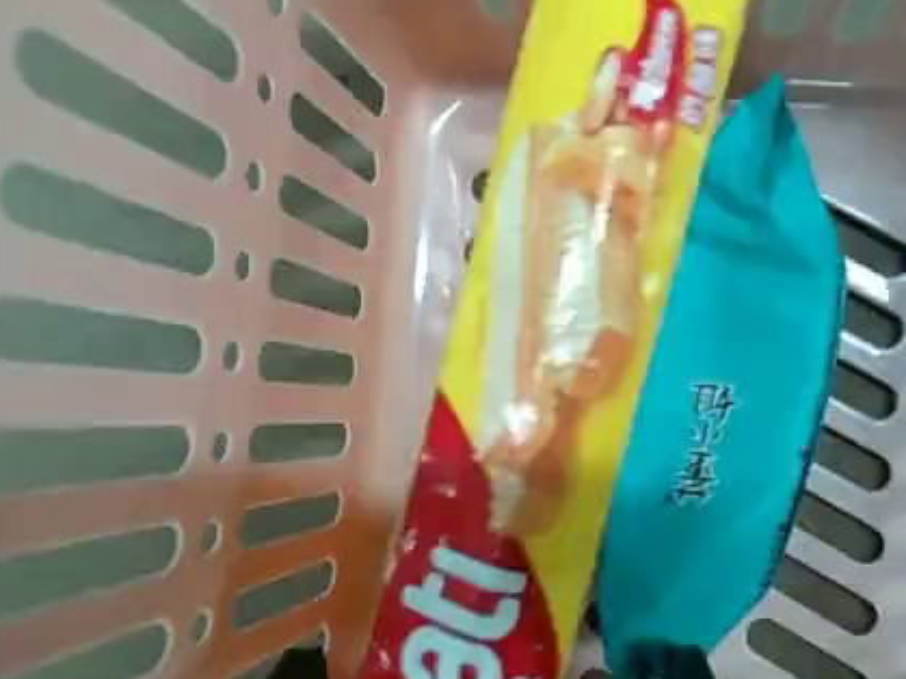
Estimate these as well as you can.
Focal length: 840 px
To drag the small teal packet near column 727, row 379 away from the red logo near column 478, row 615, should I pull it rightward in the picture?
yes
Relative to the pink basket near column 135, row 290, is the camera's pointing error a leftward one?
no
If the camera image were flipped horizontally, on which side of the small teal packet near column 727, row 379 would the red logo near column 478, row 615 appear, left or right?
right
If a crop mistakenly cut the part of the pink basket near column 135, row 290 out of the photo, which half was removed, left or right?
left
